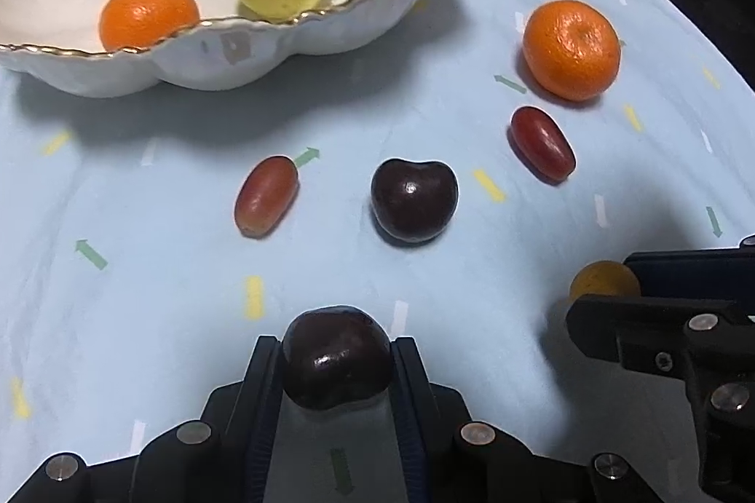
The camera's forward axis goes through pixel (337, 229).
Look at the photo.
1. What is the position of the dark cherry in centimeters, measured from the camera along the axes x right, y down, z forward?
0.0, 2.9, 10.6
